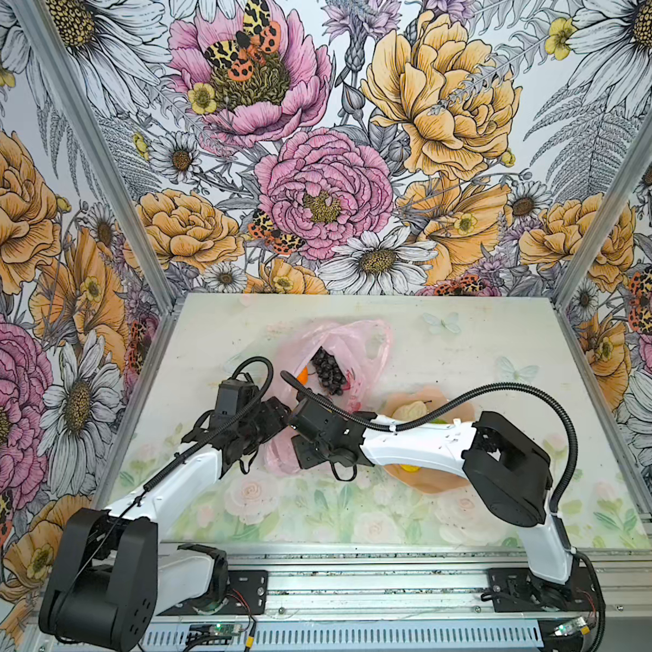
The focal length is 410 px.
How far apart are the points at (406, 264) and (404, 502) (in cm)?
64.4
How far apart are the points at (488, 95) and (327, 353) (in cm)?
66.5
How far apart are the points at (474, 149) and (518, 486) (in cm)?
74.9
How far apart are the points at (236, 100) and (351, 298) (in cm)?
60.3
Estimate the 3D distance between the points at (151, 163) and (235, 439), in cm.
69.1
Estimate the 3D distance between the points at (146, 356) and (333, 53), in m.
0.889
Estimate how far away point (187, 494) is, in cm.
54.6
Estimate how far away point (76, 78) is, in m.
0.814
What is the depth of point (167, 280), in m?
1.217
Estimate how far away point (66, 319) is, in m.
0.829
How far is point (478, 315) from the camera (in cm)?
121.9
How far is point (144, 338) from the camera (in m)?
1.161
